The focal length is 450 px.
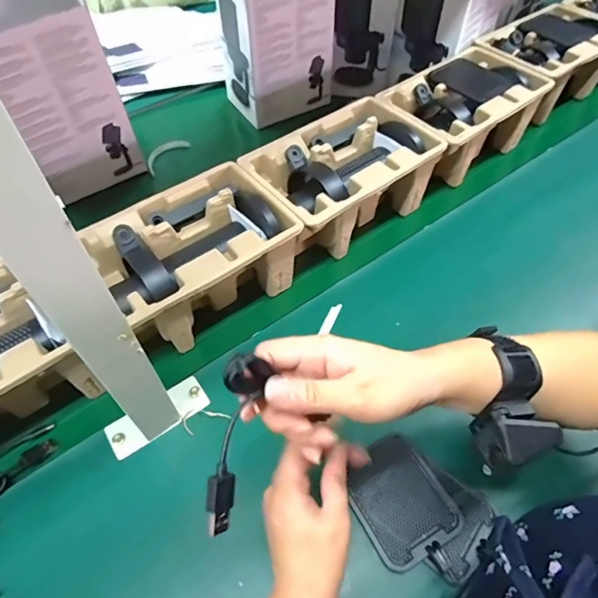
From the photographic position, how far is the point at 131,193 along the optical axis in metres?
0.713

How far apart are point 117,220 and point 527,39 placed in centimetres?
69.1

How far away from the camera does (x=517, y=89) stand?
0.639 m

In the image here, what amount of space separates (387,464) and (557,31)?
29.02 inches

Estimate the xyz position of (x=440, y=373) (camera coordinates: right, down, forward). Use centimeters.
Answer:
(9.4, 4.9, 30.0)

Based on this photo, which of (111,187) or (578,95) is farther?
(578,95)

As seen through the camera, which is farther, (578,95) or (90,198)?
(578,95)

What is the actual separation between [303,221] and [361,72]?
1.409ft

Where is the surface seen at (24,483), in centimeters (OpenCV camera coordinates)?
(-25.2, 16.9, 41.6)

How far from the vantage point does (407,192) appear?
1.994 ft

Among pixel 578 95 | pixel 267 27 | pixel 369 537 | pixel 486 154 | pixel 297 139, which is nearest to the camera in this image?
pixel 369 537

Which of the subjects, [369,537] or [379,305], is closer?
[369,537]

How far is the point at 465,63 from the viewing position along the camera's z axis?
2.216 feet

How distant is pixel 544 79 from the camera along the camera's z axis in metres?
0.647

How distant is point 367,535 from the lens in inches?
15.46

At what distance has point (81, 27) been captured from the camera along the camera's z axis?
52.4cm

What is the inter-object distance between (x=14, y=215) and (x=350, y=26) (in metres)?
0.675

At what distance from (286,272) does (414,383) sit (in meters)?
0.267

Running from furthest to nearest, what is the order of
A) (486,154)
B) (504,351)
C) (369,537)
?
(486,154) > (369,537) > (504,351)

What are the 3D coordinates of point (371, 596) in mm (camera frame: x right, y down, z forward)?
(59, 242, 368)

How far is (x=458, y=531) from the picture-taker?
386mm

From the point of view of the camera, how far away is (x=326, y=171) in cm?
53.5

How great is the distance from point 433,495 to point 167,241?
0.366m
